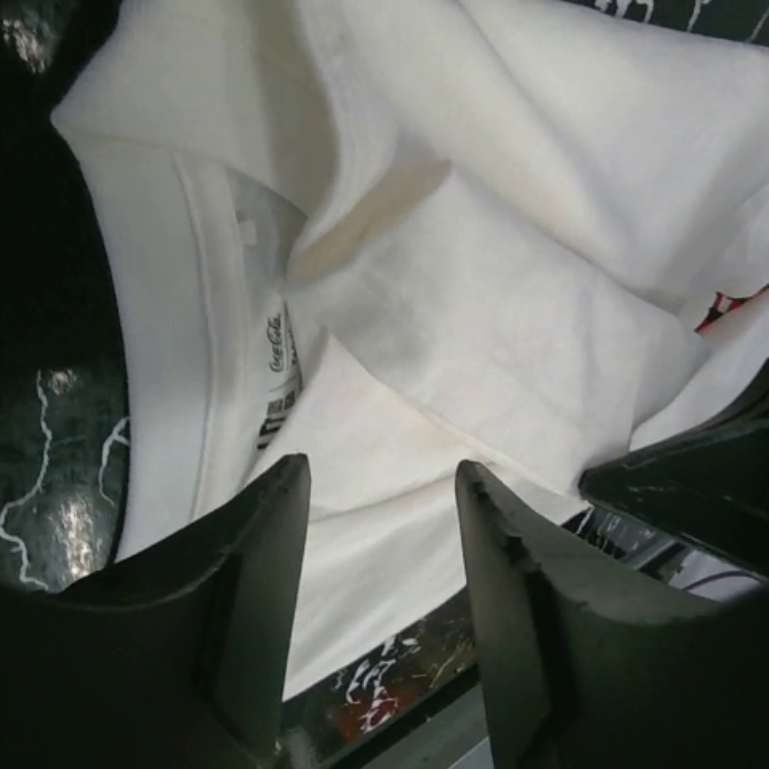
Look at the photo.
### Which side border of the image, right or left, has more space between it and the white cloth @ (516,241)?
left

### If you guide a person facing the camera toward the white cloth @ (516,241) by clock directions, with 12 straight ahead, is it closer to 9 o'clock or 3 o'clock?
9 o'clock

